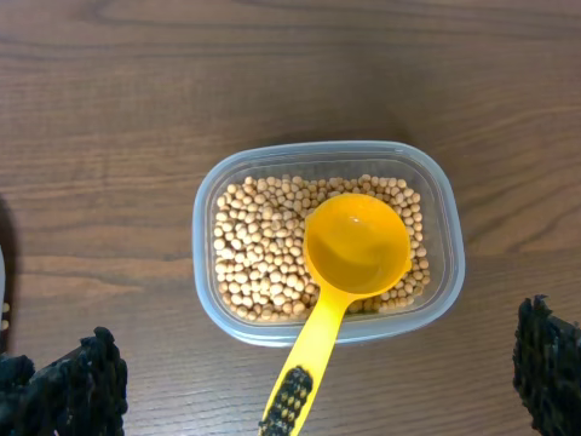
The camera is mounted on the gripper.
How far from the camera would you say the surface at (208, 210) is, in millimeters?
243 millimeters

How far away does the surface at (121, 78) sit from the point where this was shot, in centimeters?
33.7 centimeters

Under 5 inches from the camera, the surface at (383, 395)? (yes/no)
no

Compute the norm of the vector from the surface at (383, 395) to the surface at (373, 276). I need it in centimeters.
10.7 centimeters

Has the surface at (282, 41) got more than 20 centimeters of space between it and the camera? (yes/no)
yes

